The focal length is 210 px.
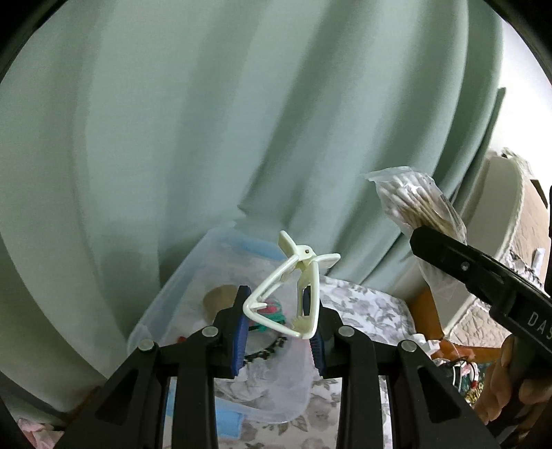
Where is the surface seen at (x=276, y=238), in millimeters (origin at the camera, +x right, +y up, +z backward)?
(5, -4, -537)

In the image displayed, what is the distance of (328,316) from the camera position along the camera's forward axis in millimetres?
92

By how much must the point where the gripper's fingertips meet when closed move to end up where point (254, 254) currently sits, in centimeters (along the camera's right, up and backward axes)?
(-3.8, 0.2, -27.4)

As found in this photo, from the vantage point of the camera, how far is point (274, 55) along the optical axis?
0.903ft

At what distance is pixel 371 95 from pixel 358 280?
0.49m

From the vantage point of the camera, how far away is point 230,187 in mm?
446

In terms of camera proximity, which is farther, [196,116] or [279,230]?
[279,230]

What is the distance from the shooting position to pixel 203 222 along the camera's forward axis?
1.527 ft

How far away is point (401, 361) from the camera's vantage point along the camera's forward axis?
0.06 meters

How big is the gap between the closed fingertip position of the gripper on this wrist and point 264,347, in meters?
0.23

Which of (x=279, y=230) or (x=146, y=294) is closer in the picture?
(x=146, y=294)

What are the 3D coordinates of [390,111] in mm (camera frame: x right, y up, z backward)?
(241, 261, -332)

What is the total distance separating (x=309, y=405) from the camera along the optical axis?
288 mm

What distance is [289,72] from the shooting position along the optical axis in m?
0.31

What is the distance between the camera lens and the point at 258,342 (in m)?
0.32

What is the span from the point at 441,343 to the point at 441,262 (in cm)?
56.8

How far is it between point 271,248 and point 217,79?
32.9 cm

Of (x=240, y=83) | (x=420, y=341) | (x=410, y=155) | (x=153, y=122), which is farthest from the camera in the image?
(x=420, y=341)

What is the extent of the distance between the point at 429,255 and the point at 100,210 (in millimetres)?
331

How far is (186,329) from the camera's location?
0.36 meters

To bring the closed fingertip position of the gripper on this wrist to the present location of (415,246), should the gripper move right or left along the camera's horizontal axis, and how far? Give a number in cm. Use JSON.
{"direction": "right", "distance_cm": 8.2}

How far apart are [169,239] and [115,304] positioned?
0.23 metres

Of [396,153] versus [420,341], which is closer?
[396,153]

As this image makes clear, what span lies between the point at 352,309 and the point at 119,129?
611 millimetres

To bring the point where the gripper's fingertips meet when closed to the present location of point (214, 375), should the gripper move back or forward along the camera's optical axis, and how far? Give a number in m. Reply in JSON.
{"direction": "back", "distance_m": 0.063}

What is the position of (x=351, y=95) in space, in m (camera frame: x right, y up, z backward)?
(0.141, 0.261, -0.306)

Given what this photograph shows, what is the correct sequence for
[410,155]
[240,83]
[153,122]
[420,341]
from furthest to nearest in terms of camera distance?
[420,341]
[410,155]
[240,83]
[153,122]
